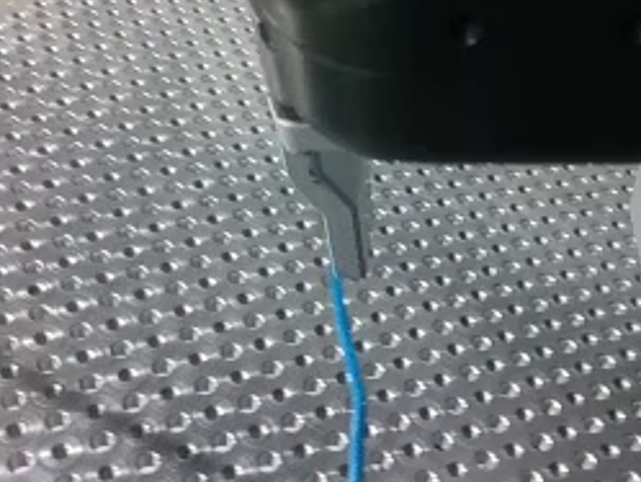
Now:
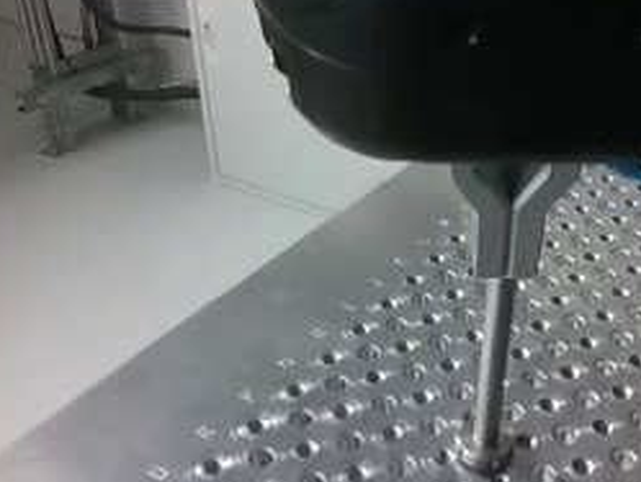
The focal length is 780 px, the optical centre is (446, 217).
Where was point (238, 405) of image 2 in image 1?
out of view
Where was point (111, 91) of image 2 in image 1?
out of view
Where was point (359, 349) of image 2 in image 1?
out of view
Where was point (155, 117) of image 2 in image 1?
out of view
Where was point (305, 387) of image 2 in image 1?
out of view
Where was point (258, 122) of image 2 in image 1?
out of view
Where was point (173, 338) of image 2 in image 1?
out of view
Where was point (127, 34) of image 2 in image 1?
out of view
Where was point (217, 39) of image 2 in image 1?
out of view
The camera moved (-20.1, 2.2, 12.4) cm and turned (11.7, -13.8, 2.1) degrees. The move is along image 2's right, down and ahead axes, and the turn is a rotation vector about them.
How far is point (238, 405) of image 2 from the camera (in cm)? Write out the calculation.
Same point in image 1: out of view, so can't triangulate
Depth by eye ≈ 27.1 cm
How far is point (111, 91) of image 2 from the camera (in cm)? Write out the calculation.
Same point in image 1: out of view, so can't triangulate
Depth by eye ≈ 197.7 cm
